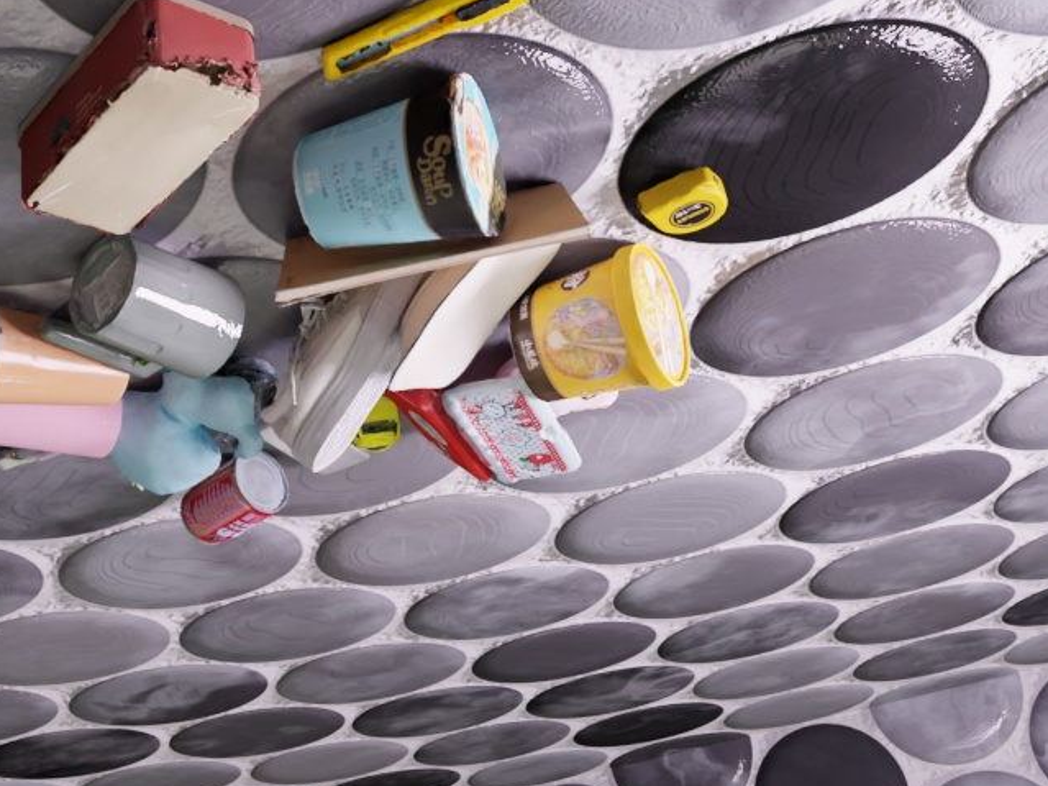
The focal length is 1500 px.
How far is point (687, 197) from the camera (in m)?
1.119
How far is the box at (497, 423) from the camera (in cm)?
132.9
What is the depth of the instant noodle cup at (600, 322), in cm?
121.5
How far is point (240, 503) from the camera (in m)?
1.417
